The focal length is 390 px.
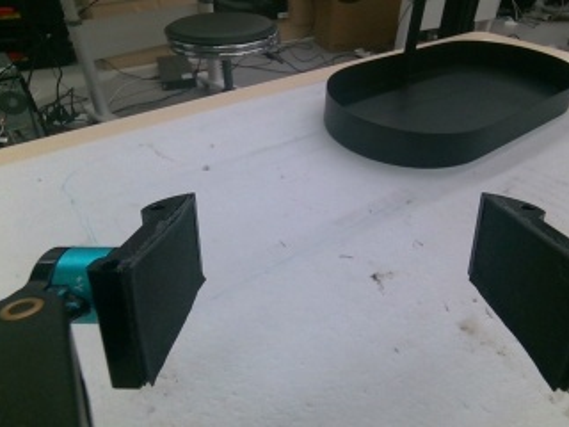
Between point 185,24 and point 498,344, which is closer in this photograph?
point 498,344

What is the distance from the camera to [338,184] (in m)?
0.280

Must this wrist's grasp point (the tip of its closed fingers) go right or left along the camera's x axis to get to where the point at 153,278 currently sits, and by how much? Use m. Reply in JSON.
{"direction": "left", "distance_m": 0.041}

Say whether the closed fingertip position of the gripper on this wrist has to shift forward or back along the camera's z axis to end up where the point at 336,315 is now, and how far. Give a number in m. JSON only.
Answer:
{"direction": "forward", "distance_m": 0.080}

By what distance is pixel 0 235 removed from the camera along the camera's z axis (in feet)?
0.795

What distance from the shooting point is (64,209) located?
0.859 feet

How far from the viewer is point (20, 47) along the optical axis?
6.946 feet

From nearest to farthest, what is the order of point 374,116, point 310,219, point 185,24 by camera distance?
point 310,219
point 374,116
point 185,24

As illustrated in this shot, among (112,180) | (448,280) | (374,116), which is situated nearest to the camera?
(448,280)

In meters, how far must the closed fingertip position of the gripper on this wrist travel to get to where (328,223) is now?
0.134

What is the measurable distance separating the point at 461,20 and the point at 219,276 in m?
1.422

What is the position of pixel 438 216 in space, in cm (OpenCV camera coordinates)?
(10.2, 0.2, 25.1)

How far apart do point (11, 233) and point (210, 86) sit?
188.7cm

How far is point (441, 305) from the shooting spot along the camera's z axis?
196 millimetres

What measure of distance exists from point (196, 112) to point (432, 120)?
226mm

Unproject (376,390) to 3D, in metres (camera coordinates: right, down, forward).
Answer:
(0.039, 0.076, 0.163)

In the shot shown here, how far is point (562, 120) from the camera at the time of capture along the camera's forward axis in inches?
14.17

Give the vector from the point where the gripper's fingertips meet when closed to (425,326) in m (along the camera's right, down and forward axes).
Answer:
(0.055, 0.048, 0.074)

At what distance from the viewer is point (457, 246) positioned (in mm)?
228

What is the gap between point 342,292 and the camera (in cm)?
20.4

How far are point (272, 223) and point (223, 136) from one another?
125mm

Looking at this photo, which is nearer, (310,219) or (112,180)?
(310,219)

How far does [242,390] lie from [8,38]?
2.595m

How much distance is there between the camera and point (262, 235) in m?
0.239

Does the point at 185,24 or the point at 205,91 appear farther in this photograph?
the point at 205,91

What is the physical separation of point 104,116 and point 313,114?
151.1cm

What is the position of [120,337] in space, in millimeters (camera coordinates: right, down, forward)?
(-30, 23, 72)
